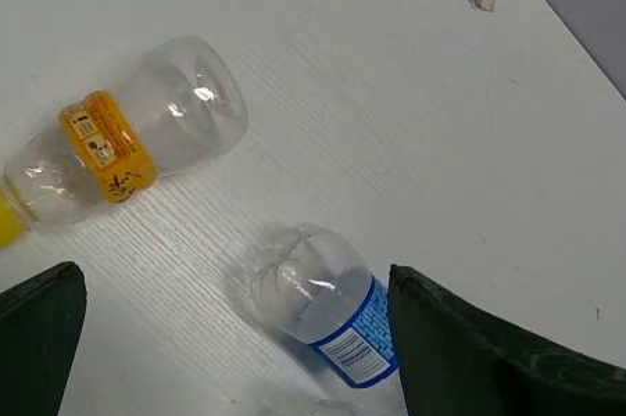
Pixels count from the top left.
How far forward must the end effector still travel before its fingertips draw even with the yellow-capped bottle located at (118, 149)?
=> The forward offset of the yellow-capped bottle located at (118, 149) from the gripper's fingertips along the gripper's axis is 0.107 metres.
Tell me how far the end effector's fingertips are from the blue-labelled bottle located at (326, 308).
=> The straight-line distance between the gripper tips and the blue-labelled bottle located at (326, 308) is 0.152 metres.
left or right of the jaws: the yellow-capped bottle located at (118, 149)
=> To grasp the yellow-capped bottle located at (118, 149), the jaws have to slide left.
